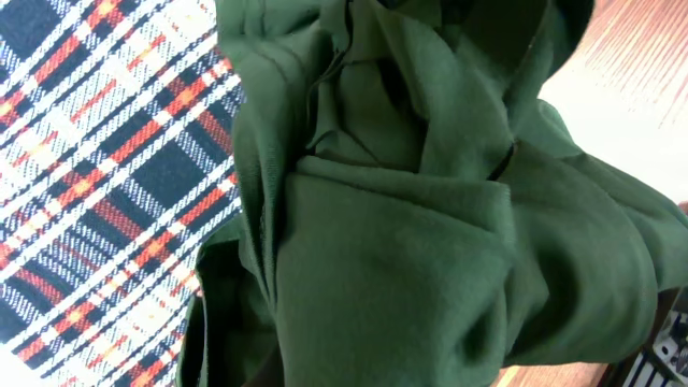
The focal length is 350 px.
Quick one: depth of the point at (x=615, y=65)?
Roughly 34.2cm.
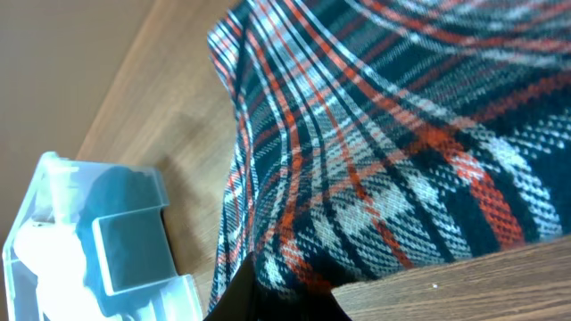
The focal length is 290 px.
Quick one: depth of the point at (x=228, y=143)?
Roughly 33.3cm.
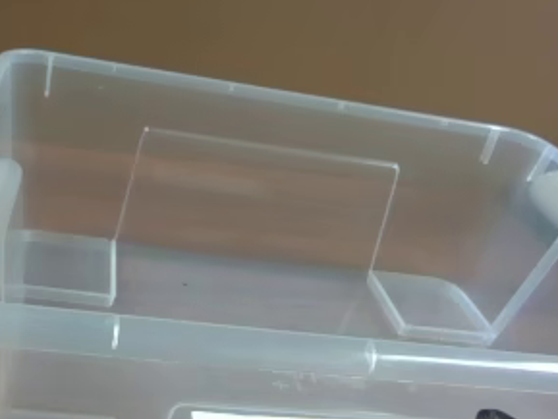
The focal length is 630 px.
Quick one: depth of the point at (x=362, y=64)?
Roughly 63.8cm.
